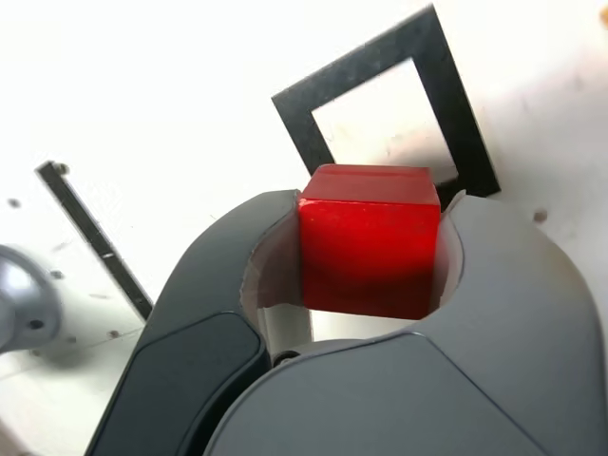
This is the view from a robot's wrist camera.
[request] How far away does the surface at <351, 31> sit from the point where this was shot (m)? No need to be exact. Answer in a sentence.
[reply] The range from the camera to the surface at <351, 31> is 0.20 metres.
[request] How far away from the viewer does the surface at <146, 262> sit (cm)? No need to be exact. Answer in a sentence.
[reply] The surface at <146, 262> lies at roughly 29 centimetres from the camera.
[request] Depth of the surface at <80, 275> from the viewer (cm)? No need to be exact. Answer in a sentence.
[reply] The surface at <80, 275> lies at roughly 31 centimetres from the camera.
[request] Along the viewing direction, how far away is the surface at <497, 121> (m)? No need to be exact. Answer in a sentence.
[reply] The z-distance from the camera to the surface at <497, 121> is 0.20 metres.
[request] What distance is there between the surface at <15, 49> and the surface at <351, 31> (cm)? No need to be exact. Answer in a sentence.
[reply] In the real scene, the surface at <15, 49> and the surface at <351, 31> are separated by 22 centimetres, point to point.
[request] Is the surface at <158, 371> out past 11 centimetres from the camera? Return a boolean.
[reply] False
